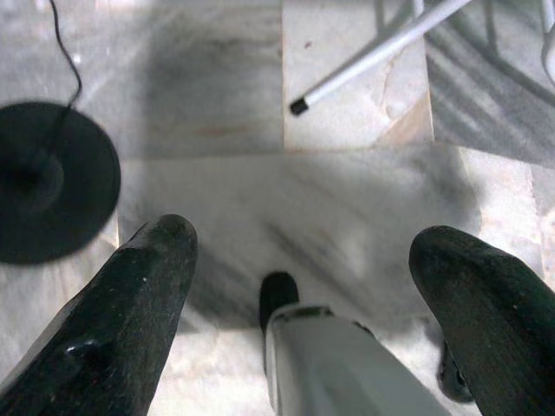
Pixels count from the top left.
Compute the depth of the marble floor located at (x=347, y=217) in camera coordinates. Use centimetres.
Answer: Around 66.6 centimetres.
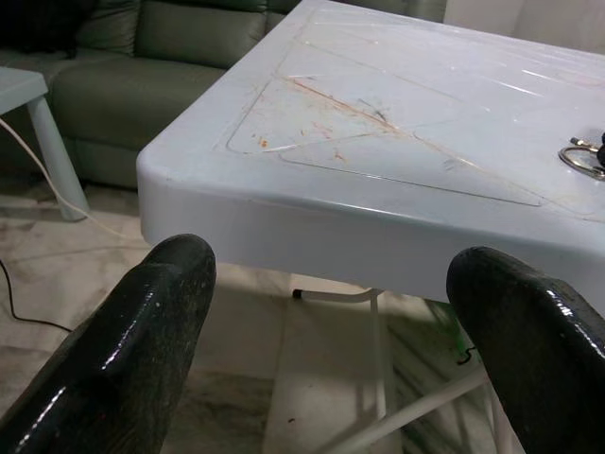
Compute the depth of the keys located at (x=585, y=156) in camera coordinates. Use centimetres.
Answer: Around 26.4 centimetres.
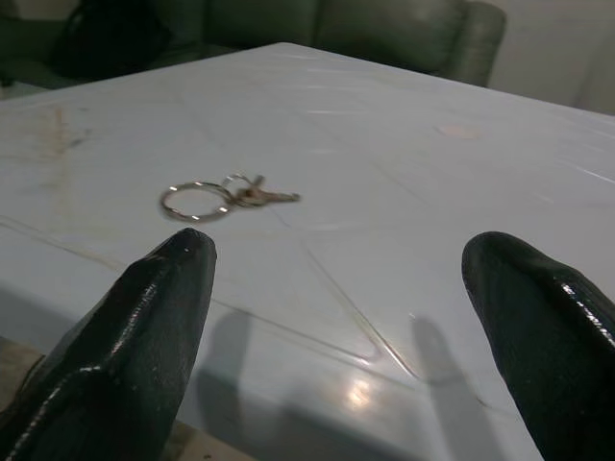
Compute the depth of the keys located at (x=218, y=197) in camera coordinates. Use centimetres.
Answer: Around 25.0 centimetres.
